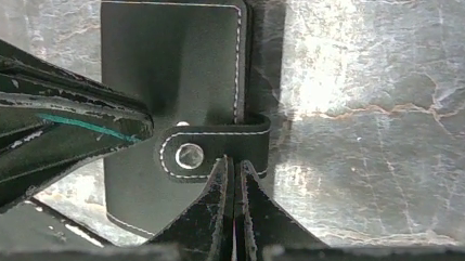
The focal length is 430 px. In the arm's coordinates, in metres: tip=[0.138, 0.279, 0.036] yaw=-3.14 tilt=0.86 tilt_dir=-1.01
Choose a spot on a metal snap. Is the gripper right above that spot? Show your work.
Metal snap: pixel (185, 154)
Going straight down, the gripper lands at: (268, 153)
Gap right in the picture ≈ -0.014 m
Gap up in the picture ≈ 0.006 m
Picture right, in the arm's axes = (cos(yaw), sin(yaw)) = (cos(-3.14), sin(-3.14)) = (-1.000, -0.002)
Picture up, in the arm's axes = (-sin(yaw), cos(yaw)) = (0.002, -1.000)
Move = gap right × picture right + gap up × picture up = -0.014 × (-1.000, -0.002) + 0.006 × (0.002, -1.000) = (0.014, -0.006) m
Target = tip + move = (0.138, 0.279) + (0.014, -0.006) = (0.152, 0.273) m
Length of the move = √(0.014² + (-0.006)²) = 0.015 m
Lined up (within 0.02 m)? 0.015 < 0.02, so yes
